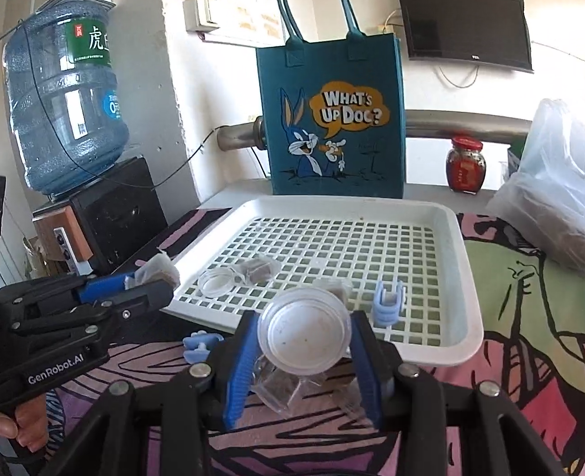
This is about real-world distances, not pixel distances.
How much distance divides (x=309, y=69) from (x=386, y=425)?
0.510 metres

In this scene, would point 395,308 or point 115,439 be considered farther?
point 395,308

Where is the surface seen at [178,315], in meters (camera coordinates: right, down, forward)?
(-0.104, 0.070, 0.230)

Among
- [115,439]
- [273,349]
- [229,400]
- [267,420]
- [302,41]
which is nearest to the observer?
[115,439]

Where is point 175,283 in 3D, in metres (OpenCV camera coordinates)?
(-0.081, 0.031, 0.179)

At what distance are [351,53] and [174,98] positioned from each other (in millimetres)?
359

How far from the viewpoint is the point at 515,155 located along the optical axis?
0.357 meters

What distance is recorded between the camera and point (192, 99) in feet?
1.747

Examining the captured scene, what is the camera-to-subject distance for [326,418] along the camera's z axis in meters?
0.163

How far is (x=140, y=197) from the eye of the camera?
1.738 feet

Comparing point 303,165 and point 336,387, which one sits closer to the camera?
point 336,387

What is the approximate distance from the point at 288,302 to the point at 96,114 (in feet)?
1.755

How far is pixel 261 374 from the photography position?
18.9 cm

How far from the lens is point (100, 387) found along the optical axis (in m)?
0.193

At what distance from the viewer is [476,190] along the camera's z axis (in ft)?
1.451

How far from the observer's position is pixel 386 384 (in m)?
0.068

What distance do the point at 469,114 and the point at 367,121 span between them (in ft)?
0.775

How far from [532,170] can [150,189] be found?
28.57 inches

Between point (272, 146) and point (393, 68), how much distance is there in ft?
0.868

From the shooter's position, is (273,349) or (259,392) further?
(259,392)

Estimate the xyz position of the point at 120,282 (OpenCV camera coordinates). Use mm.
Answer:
(-123, 31, 170)

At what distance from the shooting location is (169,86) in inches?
18.80

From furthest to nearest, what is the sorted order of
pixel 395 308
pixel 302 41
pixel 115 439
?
1. pixel 302 41
2. pixel 395 308
3. pixel 115 439
